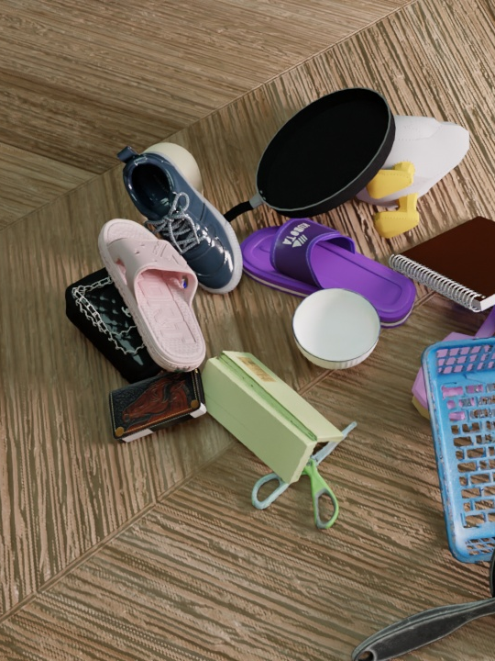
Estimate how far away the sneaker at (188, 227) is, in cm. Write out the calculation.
Edge pixels: (147, 149), (226, 293)
Actual size across the line of sight ≈ 22.7 cm
Apparent size = √((226 − 147)² + (293 − 149)²) = 164 px
Focal length ≈ 840 px
Distance from the camera = focal length × actual size ÷ apparent size = 840 × 22.7 ÷ 164 = 116.3 cm
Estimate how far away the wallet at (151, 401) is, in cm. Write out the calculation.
Edge pixels: (111, 420), (202, 386)
Actual size across the line of sight ≈ 12.4 cm
Apparent size = √((202 − 111)² + (420 − 386)²) = 97 px
Distance from the camera = focal length × actual size ÷ apparent size = 840 × 12.4 ÷ 97 = 107.4 cm
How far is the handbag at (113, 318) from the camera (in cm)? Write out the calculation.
Edge pixels: (79, 279), (136, 382)
Actual size across the line of sight ≈ 15.5 cm
Apparent size = √((136 − 79)² + (382 − 279)²) = 118 px
Distance from the camera = focal length × actual size ÷ apparent size = 840 × 15.5 ÷ 118 = 110.3 cm
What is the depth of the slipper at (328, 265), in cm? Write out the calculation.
Edge pixels: (243, 240), (414, 300)
Actual size across the line of sight ≈ 25.7 cm
Apparent size = √((414 − 243)² + (300 − 240)²) = 181 px
Distance from the camera = focal length × actual size ÷ apparent size = 840 × 25.7 ÷ 181 = 119.3 cm
